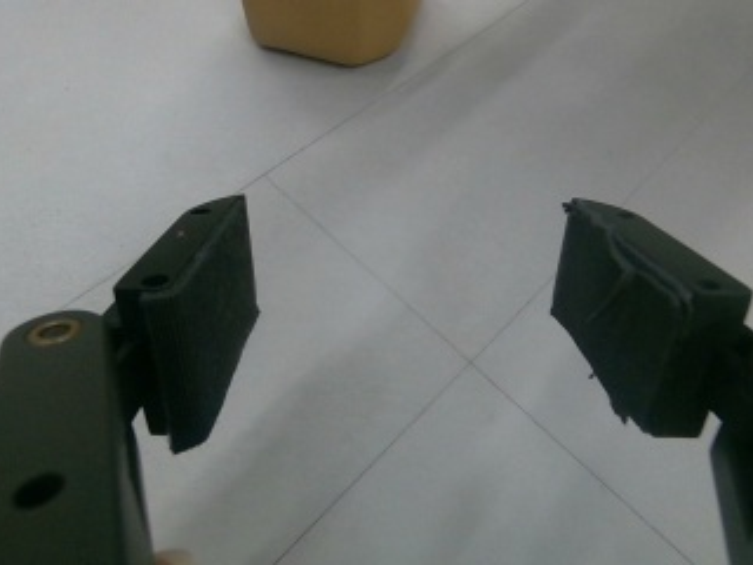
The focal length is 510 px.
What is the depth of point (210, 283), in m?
0.088
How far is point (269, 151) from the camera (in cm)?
18.0
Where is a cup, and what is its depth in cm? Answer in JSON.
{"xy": [335, 27], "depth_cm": 18.2}
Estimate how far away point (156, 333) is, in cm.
7.7
